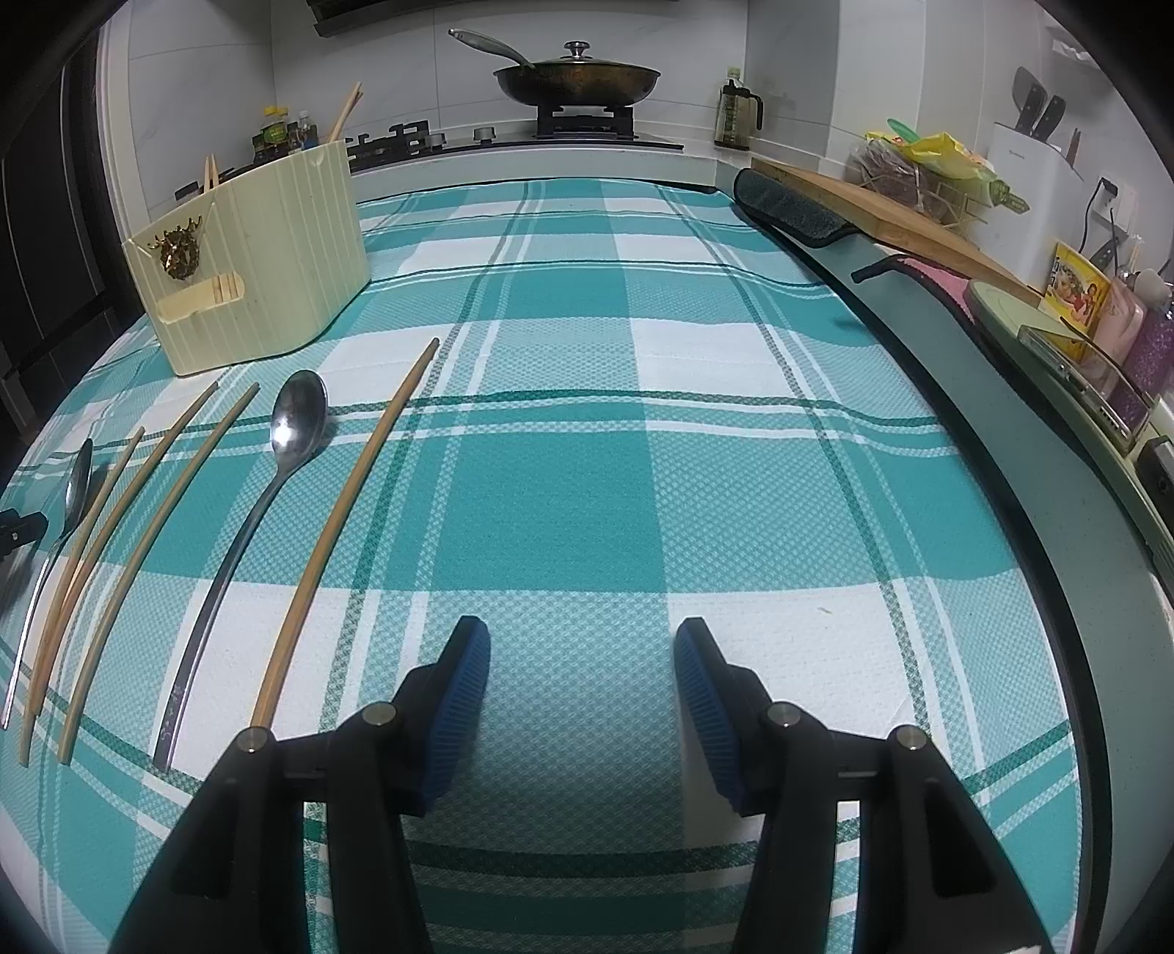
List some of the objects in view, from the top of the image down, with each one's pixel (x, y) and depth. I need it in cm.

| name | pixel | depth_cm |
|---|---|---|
| gas stove | [615, 127] | 61.4 |
| wooden cutting board | [891, 224] | 20.6 |
| cream plastic utensil holder | [282, 254] | 18.9 |
| metal spoon | [299, 417] | 16.2 |

